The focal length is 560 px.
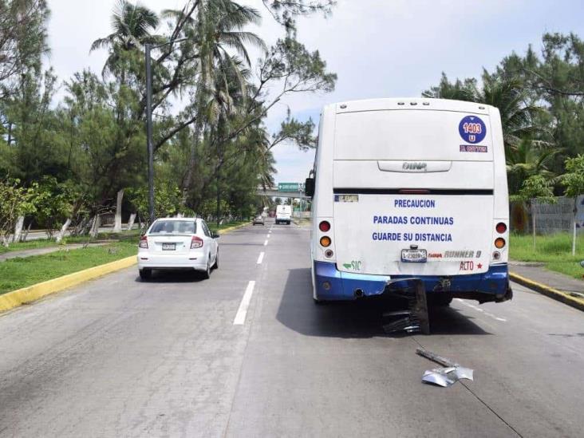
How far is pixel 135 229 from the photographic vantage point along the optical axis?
48.9 m

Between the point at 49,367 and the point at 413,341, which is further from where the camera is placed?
the point at 413,341

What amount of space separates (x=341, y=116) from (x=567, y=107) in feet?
75.4

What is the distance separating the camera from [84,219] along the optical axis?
3045 cm

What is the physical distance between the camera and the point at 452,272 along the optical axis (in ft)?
24.3

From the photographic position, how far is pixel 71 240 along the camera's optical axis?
26734 mm

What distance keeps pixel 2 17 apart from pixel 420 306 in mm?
9047

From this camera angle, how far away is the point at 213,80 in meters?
29.9

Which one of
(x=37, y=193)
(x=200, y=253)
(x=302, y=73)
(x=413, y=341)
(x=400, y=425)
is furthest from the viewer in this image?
(x=302, y=73)

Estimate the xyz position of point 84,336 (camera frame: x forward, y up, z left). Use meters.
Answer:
(7.57, -1.58, 2.79)

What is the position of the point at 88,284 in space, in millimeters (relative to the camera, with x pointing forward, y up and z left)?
(12922, -1502, 4681)

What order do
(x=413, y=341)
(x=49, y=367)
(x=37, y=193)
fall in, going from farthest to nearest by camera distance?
(x=37, y=193)
(x=413, y=341)
(x=49, y=367)

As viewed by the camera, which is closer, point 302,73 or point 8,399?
point 8,399

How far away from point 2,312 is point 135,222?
6223cm

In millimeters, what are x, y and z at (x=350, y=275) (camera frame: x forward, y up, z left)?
(7410, -746, -772)

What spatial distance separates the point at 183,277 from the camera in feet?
47.7

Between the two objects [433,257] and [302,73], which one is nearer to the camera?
[433,257]

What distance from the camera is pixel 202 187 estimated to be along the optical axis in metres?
40.4

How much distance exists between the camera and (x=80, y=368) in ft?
19.8

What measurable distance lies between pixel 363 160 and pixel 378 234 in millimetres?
991

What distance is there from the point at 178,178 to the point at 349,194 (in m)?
30.6

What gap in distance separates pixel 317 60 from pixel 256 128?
10184mm

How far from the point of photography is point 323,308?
9648 mm
